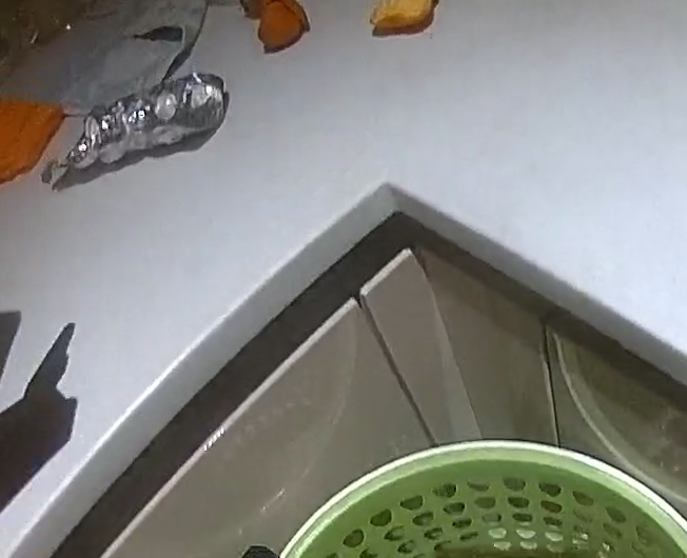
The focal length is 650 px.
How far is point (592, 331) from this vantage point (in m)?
0.216

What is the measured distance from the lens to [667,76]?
262 millimetres

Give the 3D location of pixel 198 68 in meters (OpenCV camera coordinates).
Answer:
(-0.100, -0.136, 0.403)

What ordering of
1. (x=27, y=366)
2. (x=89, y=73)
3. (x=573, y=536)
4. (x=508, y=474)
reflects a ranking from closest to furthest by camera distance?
(x=27, y=366)
(x=508, y=474)
(x=573, y=536)
(x=89, y=73)

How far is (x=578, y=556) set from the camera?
0.396 metres

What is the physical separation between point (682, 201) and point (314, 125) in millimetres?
174

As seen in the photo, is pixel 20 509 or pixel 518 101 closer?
pixel 20 509

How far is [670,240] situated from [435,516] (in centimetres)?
24.4

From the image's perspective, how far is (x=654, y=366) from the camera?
0.196m

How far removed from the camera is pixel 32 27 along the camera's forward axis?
1.898ft

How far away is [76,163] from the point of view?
36.9 centimetres

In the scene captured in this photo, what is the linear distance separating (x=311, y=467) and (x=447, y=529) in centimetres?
11.4

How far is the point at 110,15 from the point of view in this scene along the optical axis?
0.571 m

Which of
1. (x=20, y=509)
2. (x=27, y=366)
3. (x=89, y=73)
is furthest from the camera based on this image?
(x=89, y=73)

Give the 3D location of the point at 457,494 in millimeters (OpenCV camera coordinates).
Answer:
(65, 127, 364)

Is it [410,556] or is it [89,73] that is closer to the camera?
[410,556]

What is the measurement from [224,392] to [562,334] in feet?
0.475

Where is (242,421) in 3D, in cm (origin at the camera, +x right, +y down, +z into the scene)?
(-4.8, 6.3, 29.0)

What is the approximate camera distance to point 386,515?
0.360 metres

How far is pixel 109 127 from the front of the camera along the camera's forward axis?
365 mm

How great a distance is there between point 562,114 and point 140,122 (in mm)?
229

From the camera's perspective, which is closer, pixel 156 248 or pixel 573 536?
pixel 156 248

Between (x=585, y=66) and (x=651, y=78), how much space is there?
0.032 metres
